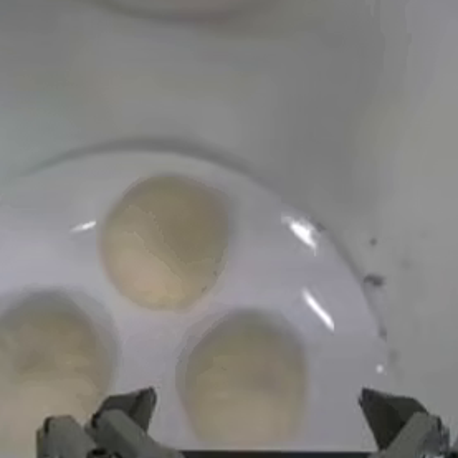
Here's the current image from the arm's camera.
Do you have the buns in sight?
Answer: yes
